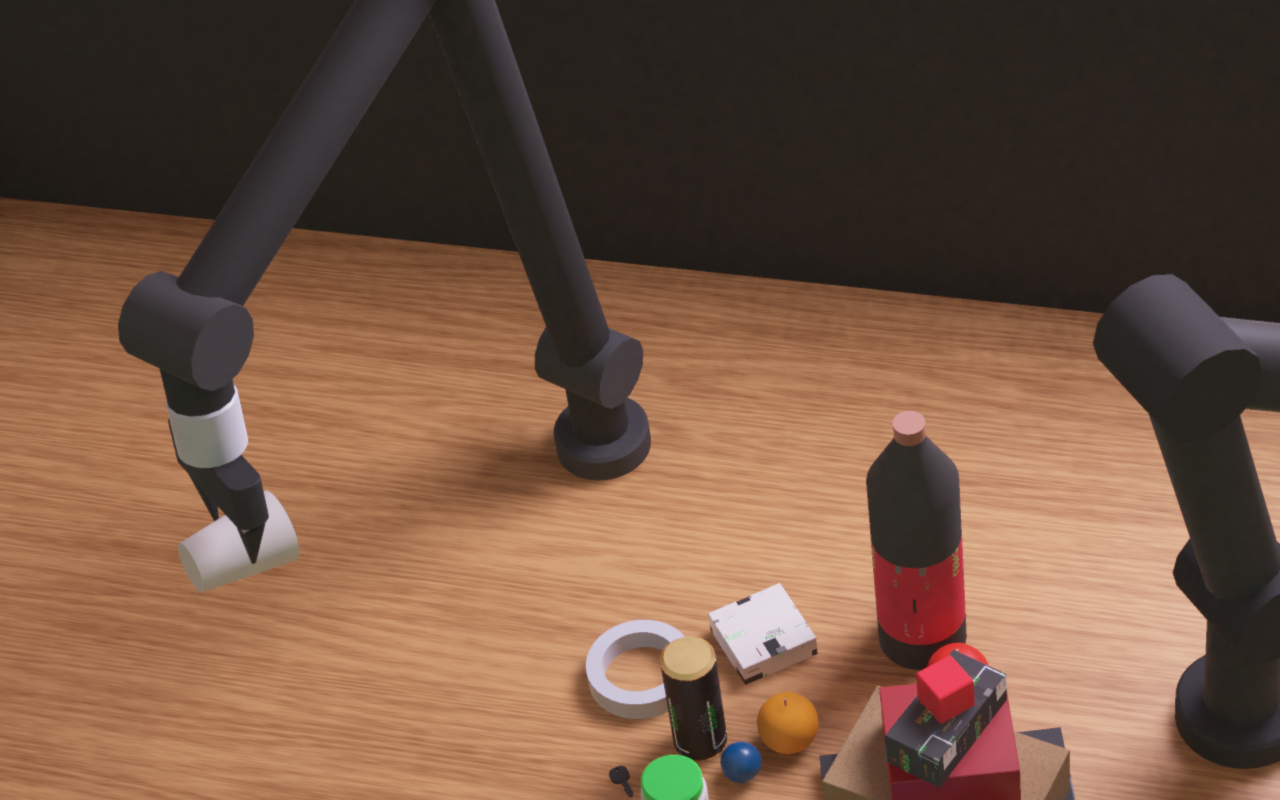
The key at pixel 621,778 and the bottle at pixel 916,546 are 0.37 m apart.
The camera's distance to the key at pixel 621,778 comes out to 2.85 m.
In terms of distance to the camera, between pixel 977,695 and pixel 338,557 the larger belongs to pixel 338,557.
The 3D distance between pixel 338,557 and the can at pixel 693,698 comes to 0.50 m.
